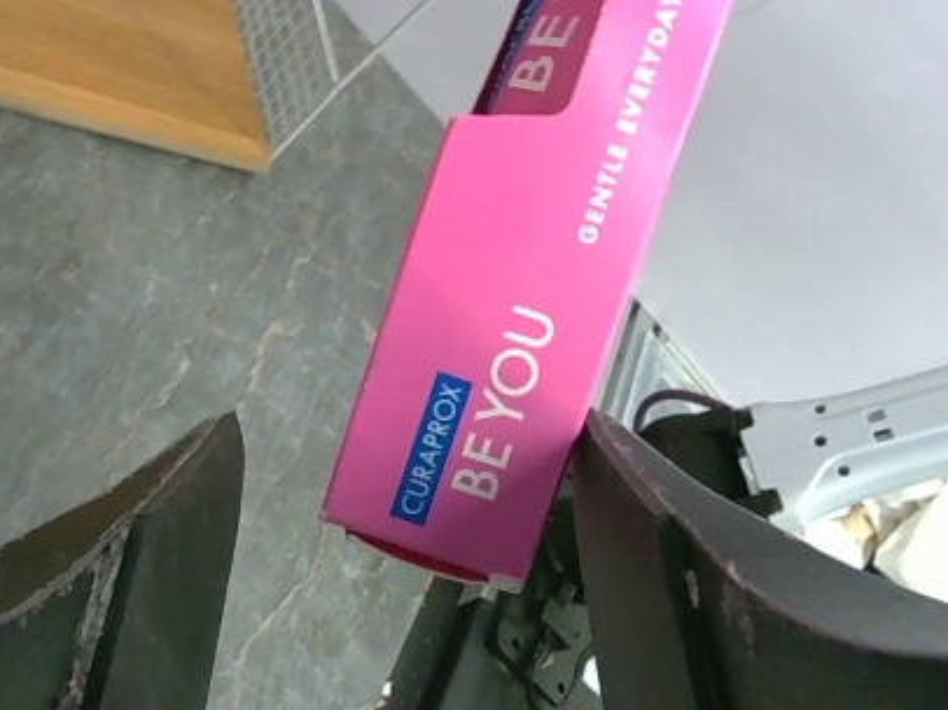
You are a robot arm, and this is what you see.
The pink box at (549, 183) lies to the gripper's right.
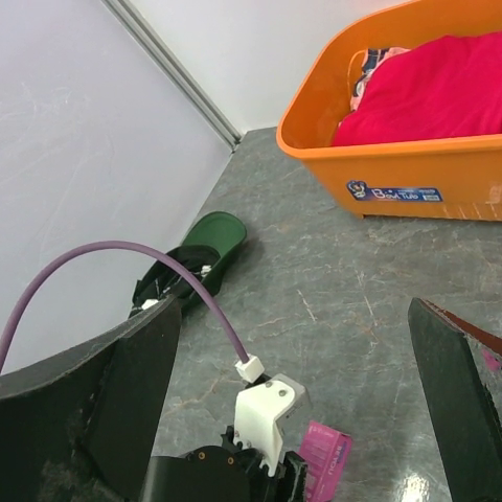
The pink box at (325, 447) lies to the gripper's right.
